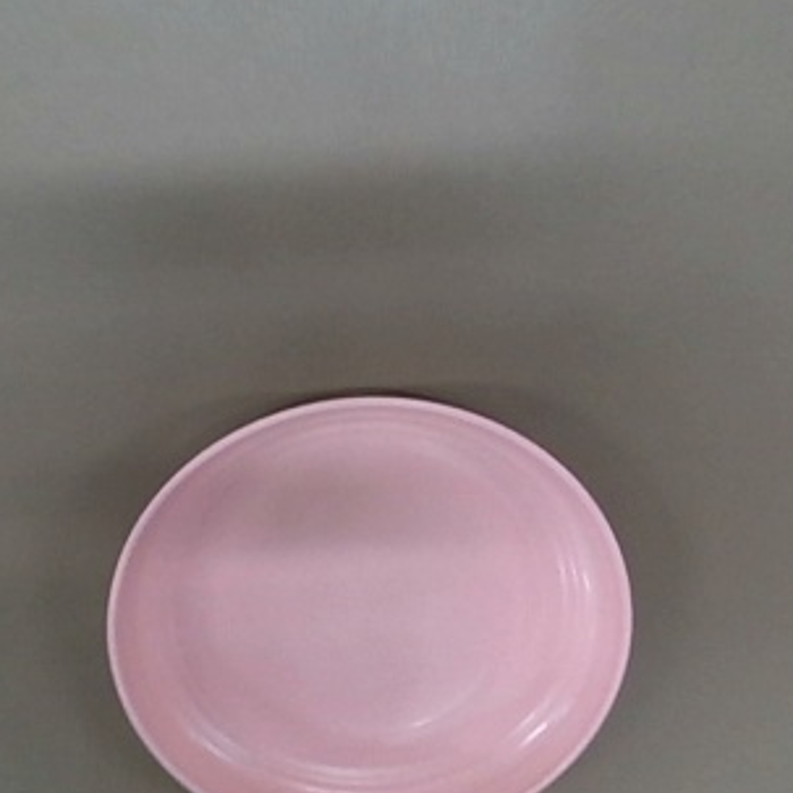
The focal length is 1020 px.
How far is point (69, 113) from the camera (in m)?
0.332
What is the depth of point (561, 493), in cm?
36.9
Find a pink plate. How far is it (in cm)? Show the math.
Pixel: (370, 608)
Edges: (108, 622), (629, 622)
Span in the image = 629 - 108 = 521 px
True span: about 19.7 cm
Depth = focal length * true span / span in the image = 1020 * 19.7 / 521 = 38.6 cm
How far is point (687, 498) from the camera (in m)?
0.391
